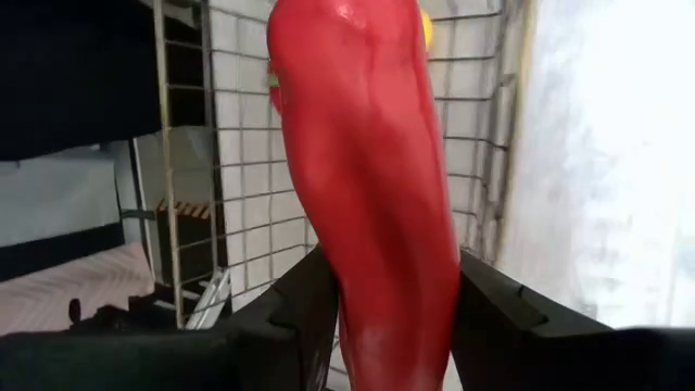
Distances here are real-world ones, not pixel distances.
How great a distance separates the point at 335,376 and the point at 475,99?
30.0cm

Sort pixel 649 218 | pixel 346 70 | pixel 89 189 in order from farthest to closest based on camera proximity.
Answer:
1. pixel 89 189
2. pixel 649 218
3. pixel 346 70

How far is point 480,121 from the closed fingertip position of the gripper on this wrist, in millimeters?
192

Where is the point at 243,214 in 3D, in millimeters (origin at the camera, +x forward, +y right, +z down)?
(392, -122, 17)

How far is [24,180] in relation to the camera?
1304 mm

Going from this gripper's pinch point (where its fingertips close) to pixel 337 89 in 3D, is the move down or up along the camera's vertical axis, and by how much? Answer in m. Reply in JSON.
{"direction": "up", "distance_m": 0.040}

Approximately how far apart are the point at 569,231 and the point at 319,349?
23.5 cm

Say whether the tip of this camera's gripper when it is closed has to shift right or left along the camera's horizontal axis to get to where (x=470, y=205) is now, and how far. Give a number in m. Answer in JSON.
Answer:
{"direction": "right", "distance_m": 0.082}

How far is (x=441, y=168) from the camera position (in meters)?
0.075

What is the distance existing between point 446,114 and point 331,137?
0.733ft

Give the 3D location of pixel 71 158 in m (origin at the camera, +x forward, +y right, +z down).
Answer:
(1.452, -1.181, -0.171)

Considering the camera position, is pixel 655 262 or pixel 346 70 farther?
pixel 655 262

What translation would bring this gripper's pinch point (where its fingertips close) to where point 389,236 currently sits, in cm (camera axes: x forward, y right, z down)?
(-3.3, -0.3, -1.0)

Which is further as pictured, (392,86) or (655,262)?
(655,262)

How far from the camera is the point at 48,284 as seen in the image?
1.400m

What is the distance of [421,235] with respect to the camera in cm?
7.5

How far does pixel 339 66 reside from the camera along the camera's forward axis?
0.218ft

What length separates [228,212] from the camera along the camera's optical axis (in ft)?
1.317

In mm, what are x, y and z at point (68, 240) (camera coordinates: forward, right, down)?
(1462, -1198, 175)

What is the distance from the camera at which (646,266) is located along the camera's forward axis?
23.0cm

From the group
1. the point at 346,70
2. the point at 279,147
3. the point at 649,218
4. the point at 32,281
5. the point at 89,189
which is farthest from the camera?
the point at 89,189

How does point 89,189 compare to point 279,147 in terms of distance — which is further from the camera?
point 89,189

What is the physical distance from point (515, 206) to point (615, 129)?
7.9 cm

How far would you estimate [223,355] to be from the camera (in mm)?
35

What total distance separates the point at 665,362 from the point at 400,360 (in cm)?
6.0

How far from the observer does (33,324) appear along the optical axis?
1353 mm
